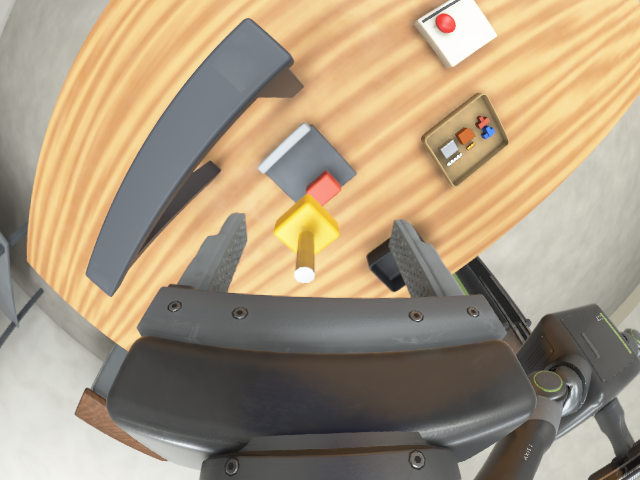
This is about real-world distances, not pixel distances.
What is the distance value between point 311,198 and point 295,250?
55 mm

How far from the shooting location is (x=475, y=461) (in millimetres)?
3491

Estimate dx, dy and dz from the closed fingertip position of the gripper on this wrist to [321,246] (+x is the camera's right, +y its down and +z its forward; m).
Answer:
(0.002, 0.013, 0.102)

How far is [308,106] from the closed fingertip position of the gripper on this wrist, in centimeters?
32.3

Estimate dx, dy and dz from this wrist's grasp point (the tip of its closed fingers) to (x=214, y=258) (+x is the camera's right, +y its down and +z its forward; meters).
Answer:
(-0.048, 0.015, -0.050)

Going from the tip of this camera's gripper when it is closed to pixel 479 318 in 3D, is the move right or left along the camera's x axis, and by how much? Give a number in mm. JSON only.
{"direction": "right", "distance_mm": 50}

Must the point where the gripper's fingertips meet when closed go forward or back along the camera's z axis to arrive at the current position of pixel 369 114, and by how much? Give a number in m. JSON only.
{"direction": "forward", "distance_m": 0.247}

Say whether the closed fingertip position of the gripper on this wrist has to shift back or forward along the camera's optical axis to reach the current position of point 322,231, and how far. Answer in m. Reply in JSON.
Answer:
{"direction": "forward", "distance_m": 0.094}

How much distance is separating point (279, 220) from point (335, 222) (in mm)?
58

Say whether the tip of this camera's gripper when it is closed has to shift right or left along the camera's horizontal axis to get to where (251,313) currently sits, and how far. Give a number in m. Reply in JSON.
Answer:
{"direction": "left", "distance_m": 0.019}

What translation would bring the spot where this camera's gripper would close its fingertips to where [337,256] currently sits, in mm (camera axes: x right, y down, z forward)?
(37, 41, 392)

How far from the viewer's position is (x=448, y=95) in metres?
0.39

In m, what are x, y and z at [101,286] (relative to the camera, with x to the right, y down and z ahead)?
(-0.202, 0.043, 0.184)

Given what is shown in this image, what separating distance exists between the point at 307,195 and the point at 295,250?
57mm

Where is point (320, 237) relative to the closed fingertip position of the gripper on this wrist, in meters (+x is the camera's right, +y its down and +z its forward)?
(0.001, 0.004, 0.097)

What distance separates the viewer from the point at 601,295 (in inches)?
82.20

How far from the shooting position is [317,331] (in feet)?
0.22

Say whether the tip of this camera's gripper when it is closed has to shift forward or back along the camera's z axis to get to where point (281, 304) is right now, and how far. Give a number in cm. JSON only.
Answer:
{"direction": "back", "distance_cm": 9.0}

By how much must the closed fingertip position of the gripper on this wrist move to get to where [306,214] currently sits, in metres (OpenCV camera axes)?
(-0.013, -0.018, 0.084)

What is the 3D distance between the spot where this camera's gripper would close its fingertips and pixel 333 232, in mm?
96
